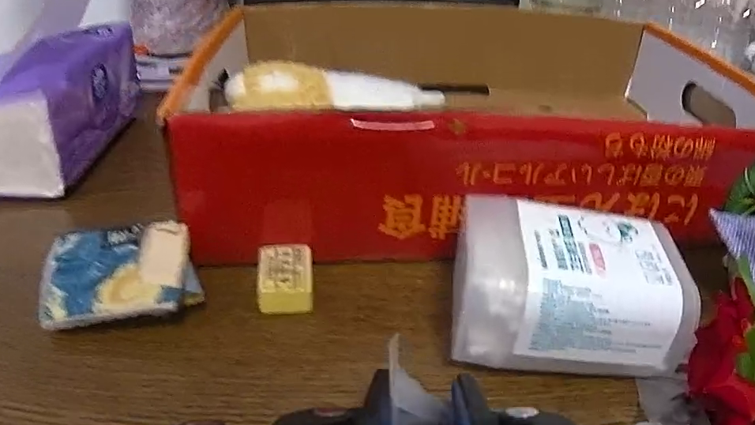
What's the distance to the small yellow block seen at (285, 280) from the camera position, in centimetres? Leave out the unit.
22.9
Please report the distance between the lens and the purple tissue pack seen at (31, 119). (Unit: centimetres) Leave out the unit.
26.3
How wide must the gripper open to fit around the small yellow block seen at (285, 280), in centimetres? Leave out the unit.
2.2
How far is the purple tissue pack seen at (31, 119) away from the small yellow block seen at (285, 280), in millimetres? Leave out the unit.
181
